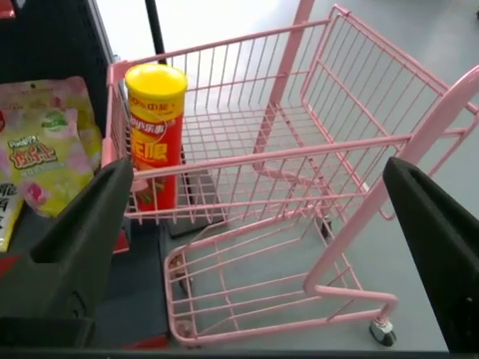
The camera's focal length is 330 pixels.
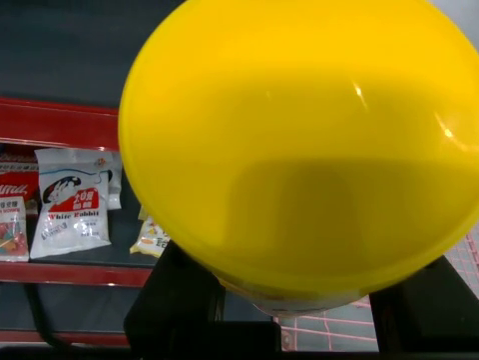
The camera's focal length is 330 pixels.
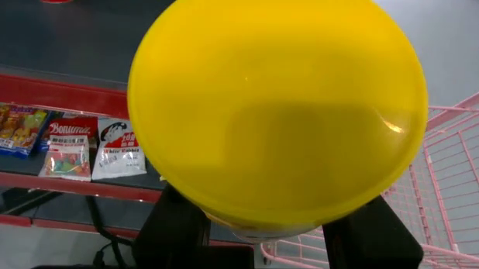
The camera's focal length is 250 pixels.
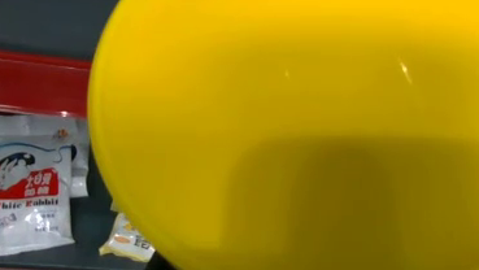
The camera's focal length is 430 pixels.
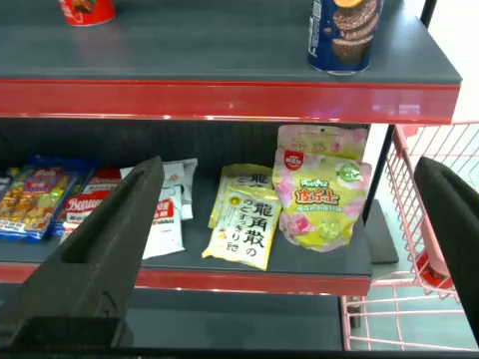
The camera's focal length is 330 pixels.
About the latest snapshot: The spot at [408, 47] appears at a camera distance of 0.36 m.
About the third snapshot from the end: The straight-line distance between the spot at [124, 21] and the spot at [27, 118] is 0.54 m.
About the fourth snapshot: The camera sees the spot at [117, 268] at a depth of 0.63 m.
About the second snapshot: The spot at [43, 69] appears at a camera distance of 0.31 m.
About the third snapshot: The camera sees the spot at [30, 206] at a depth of 0.98 m.
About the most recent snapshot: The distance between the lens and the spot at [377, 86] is 0.32 m.
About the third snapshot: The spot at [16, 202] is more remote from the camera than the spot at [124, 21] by 0.58 m.
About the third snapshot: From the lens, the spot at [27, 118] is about 0.70 m away.
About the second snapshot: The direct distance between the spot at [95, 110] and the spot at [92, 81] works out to 0.04 m.
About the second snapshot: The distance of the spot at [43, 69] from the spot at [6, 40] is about 0.06 m.
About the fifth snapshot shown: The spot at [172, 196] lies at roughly 0.73 m from the camera.
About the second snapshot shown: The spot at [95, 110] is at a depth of 0.29 m.
